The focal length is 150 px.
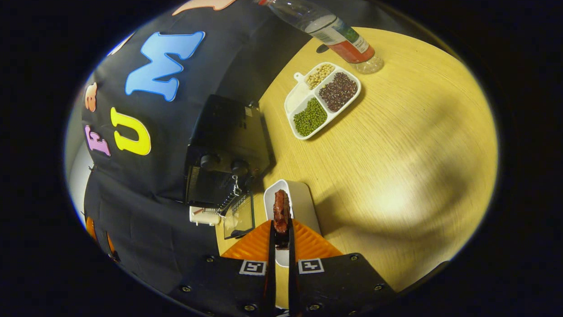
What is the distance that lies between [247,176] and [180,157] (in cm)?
56.7

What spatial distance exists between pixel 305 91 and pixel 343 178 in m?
0.206

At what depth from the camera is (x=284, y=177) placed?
287mm

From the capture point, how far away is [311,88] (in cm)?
24.6

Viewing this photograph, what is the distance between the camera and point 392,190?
0.120 m

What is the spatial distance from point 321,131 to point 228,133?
7.41 inches

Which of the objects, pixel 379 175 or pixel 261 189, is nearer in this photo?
pixel 379 175

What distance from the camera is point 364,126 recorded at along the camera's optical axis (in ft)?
0.539

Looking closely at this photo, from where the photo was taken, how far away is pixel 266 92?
47.2 cm

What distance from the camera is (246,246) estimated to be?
0.281ft

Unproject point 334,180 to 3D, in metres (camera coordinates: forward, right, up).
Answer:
(0.190, 0.073, -0.035)

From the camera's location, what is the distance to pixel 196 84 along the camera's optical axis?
1.318ft

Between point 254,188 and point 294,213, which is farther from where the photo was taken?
point 254,188

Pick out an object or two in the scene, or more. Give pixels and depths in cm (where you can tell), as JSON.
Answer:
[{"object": "white dish", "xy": [301, 200], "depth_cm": 19.5}, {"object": "meat", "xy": [281, 211], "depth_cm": 12.1}, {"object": "dropped door", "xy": [240, 216]}, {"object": "oven", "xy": [223, 148], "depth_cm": 25.6}]

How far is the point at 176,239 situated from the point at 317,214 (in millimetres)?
1283

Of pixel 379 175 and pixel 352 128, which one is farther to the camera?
pixel 352 128

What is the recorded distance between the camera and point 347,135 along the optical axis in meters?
0.186

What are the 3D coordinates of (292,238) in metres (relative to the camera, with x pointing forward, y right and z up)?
(0.098, 0.009, -0.071)
